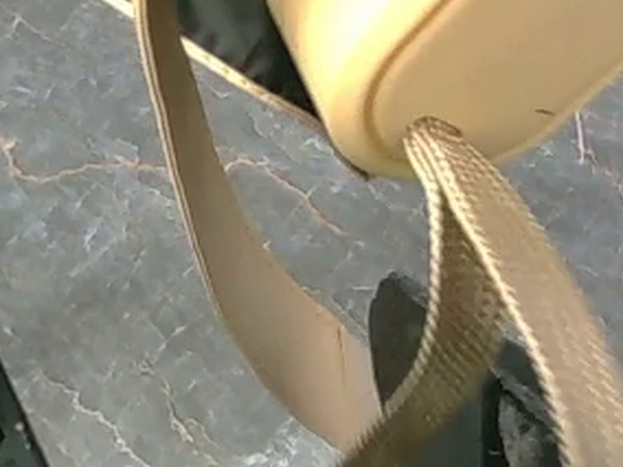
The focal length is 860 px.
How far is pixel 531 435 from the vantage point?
0.090m

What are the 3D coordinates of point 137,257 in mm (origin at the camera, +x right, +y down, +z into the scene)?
(-95, 13, 459)

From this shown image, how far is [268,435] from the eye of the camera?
15.40 inches

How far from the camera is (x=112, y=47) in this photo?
0.550 metres

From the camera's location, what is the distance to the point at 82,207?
48.5cm

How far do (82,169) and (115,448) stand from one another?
0.578ft

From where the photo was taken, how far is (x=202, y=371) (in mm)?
415

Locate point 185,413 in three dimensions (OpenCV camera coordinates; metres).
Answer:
(-0.060, 0.085, 0.405)

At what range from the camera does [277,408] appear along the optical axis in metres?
0.396

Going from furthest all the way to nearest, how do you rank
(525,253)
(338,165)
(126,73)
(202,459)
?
(126,73) → (338,165) → (202,459) → (525,253)

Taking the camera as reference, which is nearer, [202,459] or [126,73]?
[202,459]

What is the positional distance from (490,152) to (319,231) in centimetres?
35.7

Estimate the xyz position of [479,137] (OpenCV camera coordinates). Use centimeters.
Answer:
(1.5, -0.9, 8.1)

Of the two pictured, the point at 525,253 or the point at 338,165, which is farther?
the point at 338,165

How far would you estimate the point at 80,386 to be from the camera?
0.425m

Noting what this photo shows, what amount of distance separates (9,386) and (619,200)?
31.1 cm

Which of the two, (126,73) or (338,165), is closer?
(338,165)

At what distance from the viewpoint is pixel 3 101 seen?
1.808 ft

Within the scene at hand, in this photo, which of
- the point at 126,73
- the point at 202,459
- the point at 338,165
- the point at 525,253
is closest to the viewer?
the point at 525,253

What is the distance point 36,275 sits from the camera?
1.538ft

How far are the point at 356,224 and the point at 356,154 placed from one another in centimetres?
35.5

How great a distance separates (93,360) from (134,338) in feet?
0.080

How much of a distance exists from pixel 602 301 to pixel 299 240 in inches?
5.54
